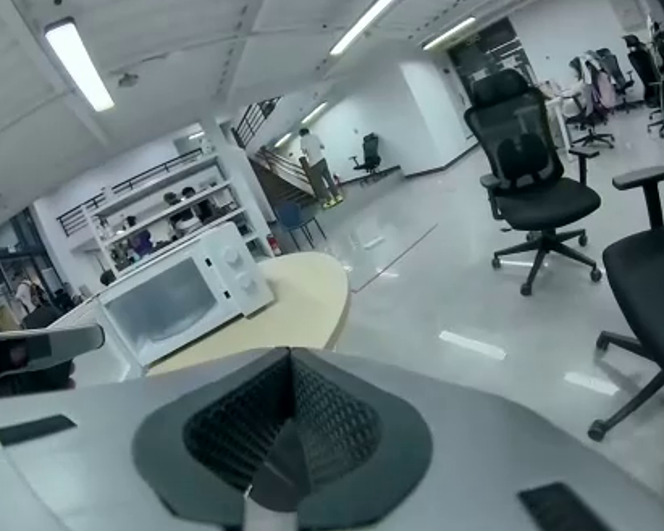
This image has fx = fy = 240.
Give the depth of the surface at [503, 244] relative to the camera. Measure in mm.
1759 mm
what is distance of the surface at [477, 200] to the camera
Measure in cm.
266.2 cm
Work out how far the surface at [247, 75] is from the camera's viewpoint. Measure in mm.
2842 mm
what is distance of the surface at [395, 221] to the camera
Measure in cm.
326.3 cm
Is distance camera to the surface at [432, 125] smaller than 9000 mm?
Yes
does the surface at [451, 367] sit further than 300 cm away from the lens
No
